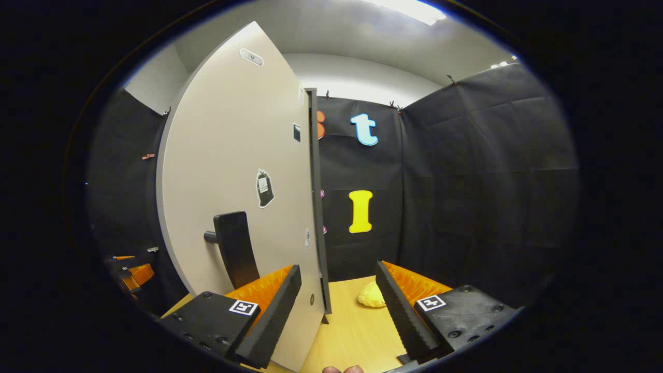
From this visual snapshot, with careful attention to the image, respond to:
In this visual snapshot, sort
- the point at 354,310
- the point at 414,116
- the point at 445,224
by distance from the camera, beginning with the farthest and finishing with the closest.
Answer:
1. the point at 414,116
2. the point at 445,224
3. the point at 354,310

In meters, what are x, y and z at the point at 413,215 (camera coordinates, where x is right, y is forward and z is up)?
(0.483, 0.902, -0.171)

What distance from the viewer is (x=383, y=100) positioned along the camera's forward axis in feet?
3.34

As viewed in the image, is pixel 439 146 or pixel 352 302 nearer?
pixel 352 302

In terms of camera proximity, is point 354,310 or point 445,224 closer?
point 354,310

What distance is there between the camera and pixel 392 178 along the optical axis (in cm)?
96.4

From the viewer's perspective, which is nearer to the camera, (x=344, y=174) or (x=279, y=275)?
(x=279, y=275)

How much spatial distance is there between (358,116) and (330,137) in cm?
24.9

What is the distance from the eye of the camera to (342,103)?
2.974 ft

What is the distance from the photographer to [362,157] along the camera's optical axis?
3.030 feet

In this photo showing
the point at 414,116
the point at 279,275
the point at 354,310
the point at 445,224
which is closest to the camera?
the point at 279,275

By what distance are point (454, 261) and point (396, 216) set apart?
1.595 feet

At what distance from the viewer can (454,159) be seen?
64.4 centimetres

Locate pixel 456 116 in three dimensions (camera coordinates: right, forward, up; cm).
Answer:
(62.5, 58.7, 42.3)

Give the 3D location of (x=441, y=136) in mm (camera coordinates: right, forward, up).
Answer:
(579, 705, 327)

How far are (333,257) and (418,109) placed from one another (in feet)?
3.79

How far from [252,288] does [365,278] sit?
88.1 cm

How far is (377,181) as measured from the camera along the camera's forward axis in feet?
3.10

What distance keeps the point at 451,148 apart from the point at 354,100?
68.4 centimetres

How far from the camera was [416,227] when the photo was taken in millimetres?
870

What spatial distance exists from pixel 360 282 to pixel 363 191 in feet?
1.90

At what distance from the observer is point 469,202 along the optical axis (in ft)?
1.87

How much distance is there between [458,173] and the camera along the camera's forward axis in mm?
627
